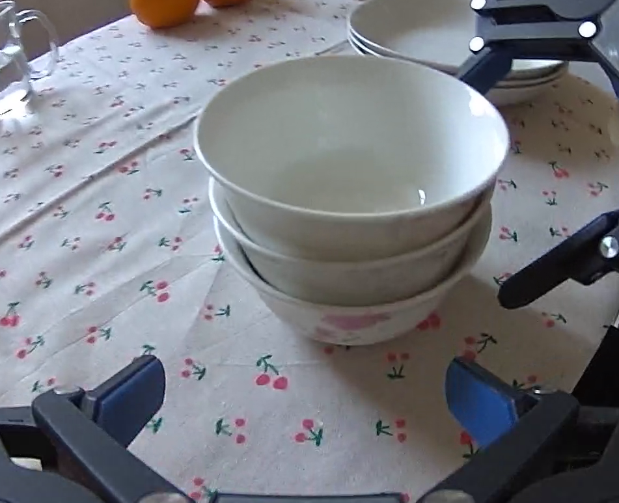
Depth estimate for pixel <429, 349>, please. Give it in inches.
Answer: 8.1 in.
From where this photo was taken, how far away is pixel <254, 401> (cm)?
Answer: 19.4 cm.
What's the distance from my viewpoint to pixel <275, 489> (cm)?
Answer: 16.8 cm.
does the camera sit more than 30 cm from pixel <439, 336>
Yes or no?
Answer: No.
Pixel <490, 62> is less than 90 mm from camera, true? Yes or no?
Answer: No.
